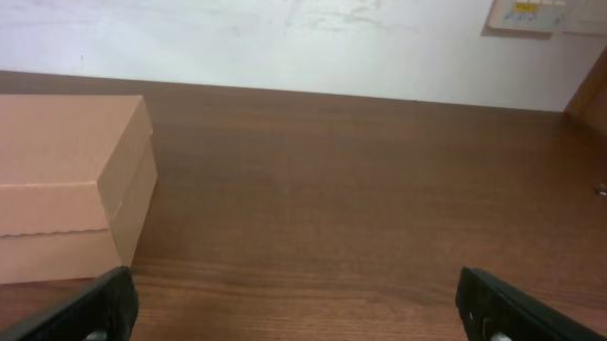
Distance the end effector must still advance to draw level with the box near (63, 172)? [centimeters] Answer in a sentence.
Ignoring sideways offset, the box near (63, 172) is ahead of the fingertips along the gripper's pointing direction by 12.4 cm.

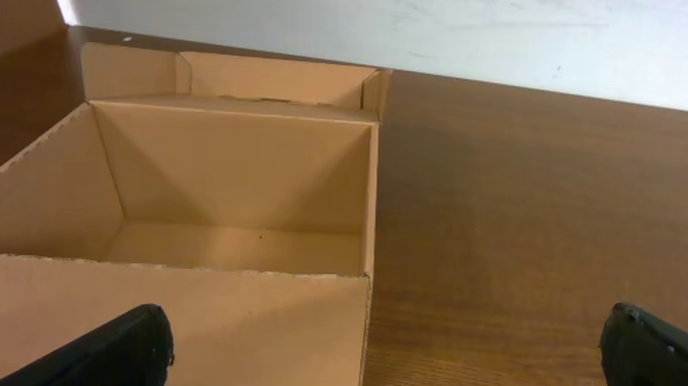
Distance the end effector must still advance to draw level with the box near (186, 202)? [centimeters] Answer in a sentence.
Ignoring sideways offset, the box near (186, 202) is ahead of the fingertips along the gripper's pointing direction by 21.2 cm.

